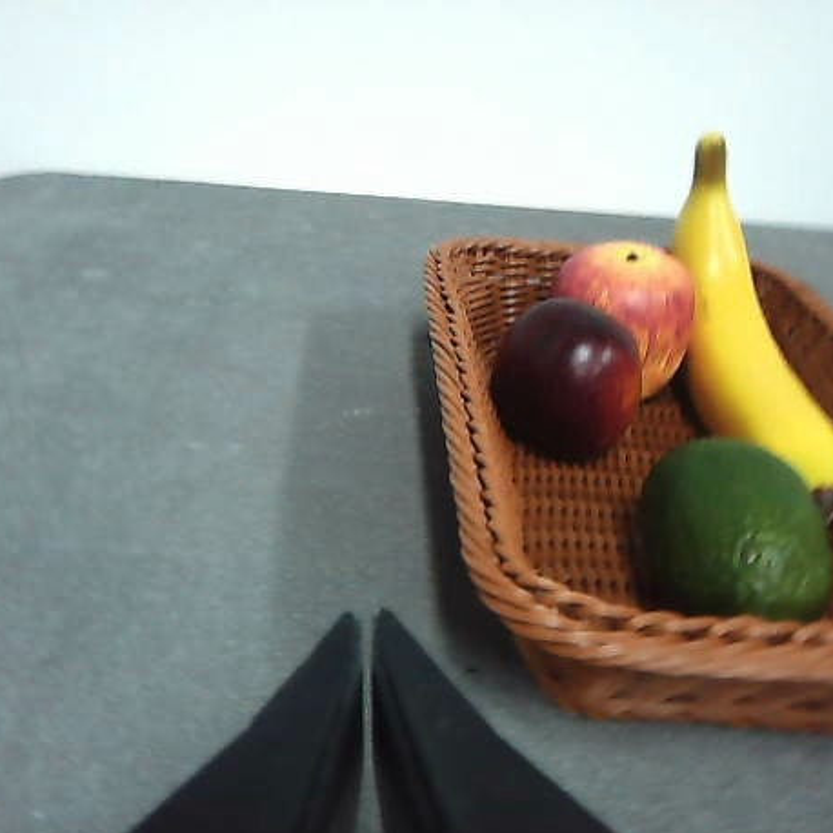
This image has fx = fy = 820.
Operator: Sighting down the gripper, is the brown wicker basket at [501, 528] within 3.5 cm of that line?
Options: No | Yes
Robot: No
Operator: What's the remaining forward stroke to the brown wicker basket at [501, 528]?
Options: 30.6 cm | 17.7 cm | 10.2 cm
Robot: 10.2 cm
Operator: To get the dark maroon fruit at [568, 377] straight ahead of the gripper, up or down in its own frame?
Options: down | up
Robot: down
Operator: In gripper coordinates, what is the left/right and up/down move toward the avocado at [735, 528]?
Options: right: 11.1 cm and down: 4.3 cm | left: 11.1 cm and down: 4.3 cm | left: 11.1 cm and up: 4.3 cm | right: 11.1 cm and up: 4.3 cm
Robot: right: 11.1 cm and down: 4.3 cm
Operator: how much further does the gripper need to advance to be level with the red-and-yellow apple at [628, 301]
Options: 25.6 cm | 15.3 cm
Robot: 25.6 cm
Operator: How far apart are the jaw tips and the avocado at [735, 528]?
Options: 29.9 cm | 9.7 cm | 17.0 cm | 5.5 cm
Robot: 17.0 cm
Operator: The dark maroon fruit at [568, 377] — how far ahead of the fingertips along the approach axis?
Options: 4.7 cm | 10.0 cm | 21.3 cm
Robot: 21.3 cm
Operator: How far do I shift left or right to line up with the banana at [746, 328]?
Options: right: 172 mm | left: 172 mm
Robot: right: 172 mm
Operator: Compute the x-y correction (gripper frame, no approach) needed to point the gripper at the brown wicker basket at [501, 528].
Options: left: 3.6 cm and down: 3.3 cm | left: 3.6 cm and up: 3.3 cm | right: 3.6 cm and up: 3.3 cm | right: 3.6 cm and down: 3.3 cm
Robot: right: 3.6 cm and down: 3.3 cm
